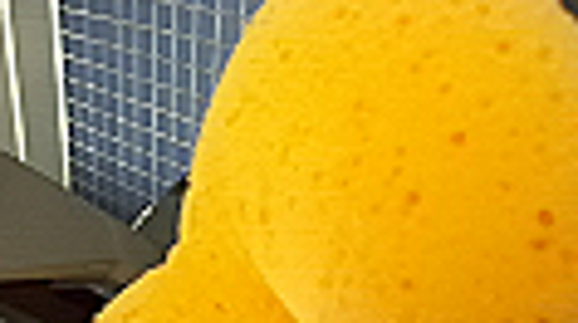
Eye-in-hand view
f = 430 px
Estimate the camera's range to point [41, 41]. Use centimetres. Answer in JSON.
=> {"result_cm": 100.7}
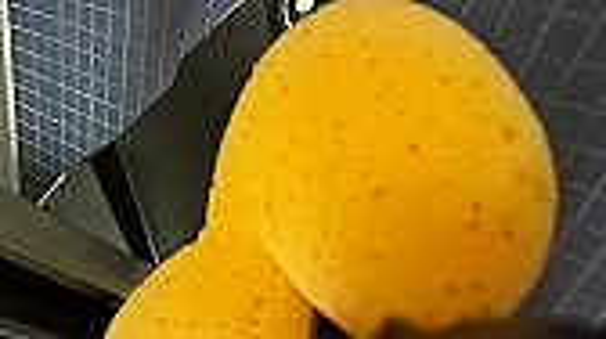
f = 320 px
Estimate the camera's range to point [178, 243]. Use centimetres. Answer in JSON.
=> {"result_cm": 39.8}
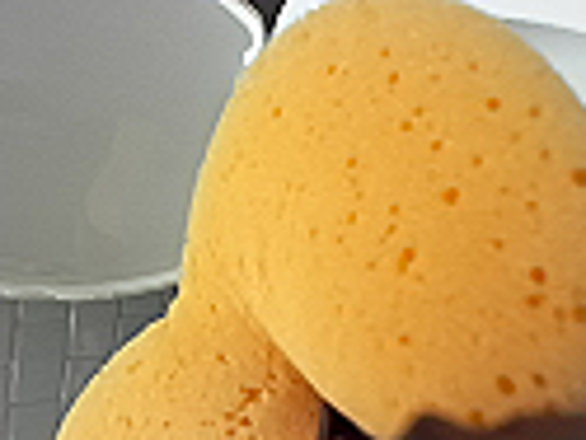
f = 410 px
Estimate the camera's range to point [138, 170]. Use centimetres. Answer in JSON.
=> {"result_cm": 45.6}
